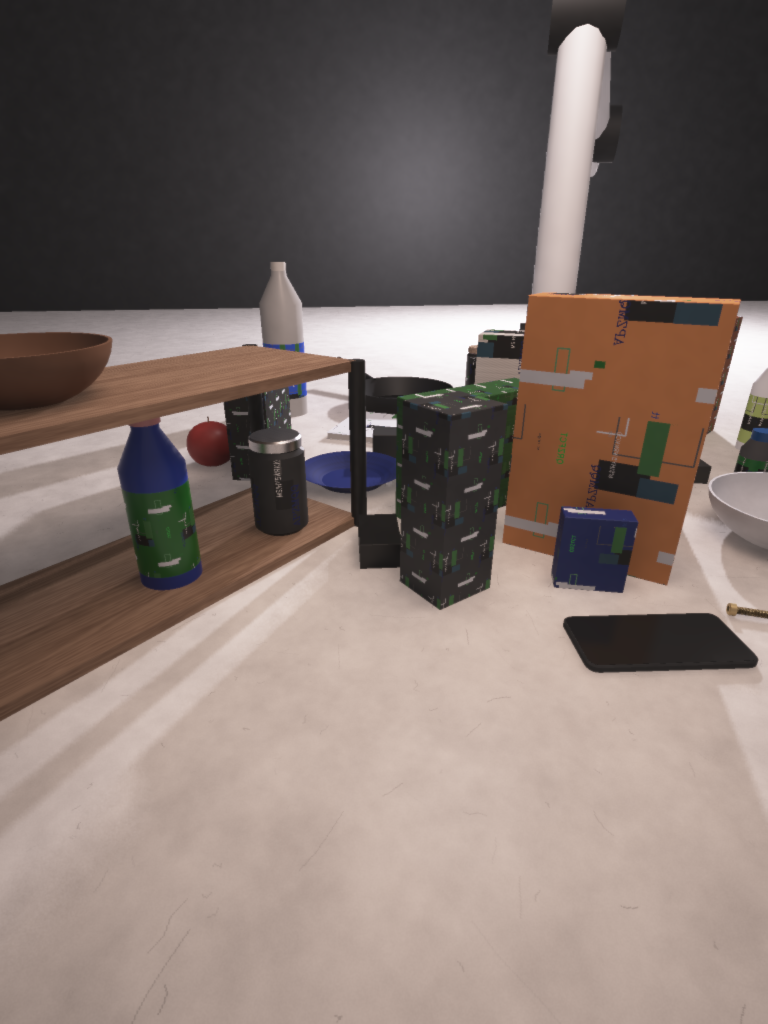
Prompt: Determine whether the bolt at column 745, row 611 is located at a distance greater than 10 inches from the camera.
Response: Yes

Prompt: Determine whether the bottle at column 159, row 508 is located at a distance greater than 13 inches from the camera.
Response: Yes

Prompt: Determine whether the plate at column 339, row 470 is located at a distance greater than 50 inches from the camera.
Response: No

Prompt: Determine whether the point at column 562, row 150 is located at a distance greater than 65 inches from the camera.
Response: No

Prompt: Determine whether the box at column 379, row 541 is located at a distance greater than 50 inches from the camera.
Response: No

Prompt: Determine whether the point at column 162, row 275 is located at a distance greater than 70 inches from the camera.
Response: Yes

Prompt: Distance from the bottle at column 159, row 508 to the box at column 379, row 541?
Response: About 9.2 inches

